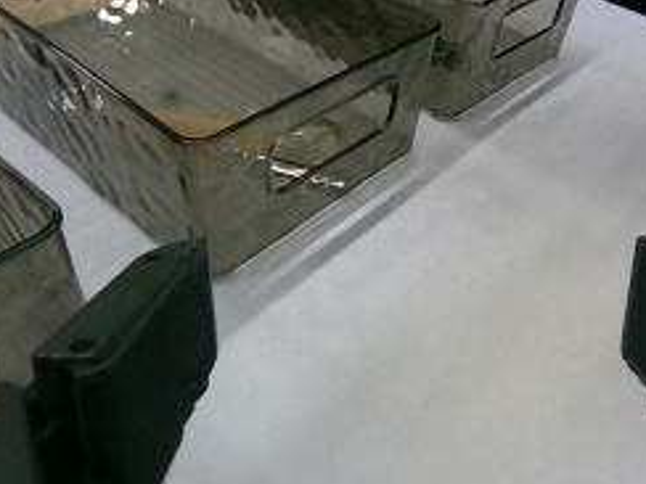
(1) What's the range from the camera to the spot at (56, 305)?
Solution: 186 mm
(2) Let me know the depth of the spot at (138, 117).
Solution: 212 mm
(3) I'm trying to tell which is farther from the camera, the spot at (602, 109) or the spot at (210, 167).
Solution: the spot at (602, 109)
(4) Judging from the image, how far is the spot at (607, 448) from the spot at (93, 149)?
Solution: 245 mm
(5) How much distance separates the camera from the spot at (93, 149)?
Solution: 263 mm
